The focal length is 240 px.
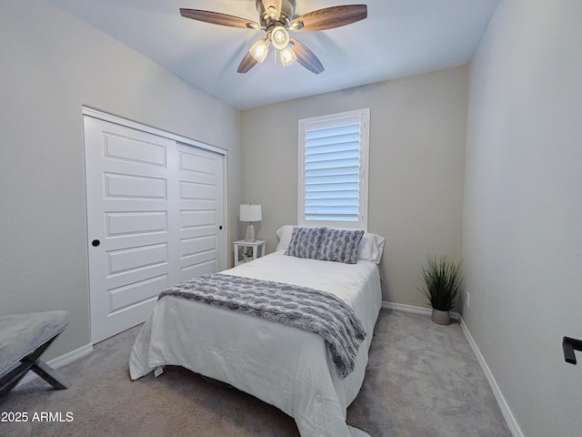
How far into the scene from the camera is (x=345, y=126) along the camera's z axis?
3.07 meters

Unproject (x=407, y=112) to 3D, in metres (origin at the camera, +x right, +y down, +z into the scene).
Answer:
(1.33, -1.21, 2.78)

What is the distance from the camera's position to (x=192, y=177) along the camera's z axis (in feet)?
10.2

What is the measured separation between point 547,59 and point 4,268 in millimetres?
3271

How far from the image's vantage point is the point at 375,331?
241 cm

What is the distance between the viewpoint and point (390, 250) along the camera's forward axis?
2916mm

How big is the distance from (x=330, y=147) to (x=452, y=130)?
133 cm

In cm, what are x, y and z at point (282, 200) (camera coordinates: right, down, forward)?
(-13, -26, 353)

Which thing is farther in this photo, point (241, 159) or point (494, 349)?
point (241, 159)

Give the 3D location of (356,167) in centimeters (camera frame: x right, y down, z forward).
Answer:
(82, -64, 301)

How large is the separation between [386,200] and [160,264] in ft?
8.88

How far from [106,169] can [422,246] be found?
130 inches

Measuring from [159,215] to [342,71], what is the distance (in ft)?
8.35

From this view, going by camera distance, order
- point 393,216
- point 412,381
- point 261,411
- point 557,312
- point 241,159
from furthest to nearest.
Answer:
point 241,159, point 393,216, point 412,381, point 261,411, point 557,312

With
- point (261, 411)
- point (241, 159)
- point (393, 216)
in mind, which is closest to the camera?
point (261, 411)

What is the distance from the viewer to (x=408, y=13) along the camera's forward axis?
1.84 m

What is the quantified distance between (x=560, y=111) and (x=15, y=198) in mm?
3058

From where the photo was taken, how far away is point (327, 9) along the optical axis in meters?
1.48

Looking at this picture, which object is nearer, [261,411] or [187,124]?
[261,411]

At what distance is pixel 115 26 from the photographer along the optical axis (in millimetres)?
2016

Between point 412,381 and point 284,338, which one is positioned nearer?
point 284,338

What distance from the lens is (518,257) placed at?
1344 mm

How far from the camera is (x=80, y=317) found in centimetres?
201
